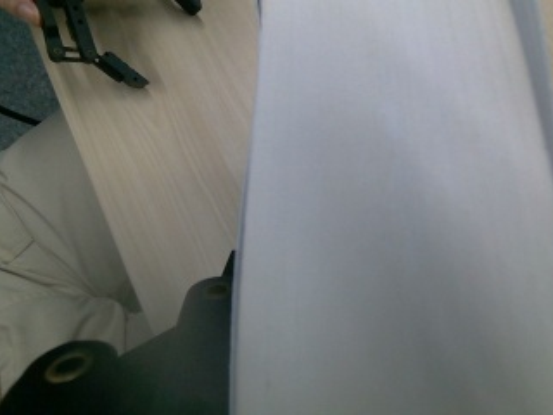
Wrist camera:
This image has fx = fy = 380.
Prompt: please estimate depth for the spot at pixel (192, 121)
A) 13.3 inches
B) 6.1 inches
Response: A) 13.3 inches

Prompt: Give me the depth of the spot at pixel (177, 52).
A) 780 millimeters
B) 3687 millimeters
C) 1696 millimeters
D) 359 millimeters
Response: D) 359 millimeters

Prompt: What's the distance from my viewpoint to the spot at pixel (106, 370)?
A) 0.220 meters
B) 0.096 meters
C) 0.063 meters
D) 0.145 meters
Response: C) 0.063 meters

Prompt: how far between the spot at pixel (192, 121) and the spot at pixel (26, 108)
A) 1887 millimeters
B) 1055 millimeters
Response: B) 1055 millimeters

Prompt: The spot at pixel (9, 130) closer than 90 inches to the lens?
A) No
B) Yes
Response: B) Yes

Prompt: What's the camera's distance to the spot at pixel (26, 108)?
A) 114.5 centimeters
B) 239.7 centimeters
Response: A) 114.5 centimeters

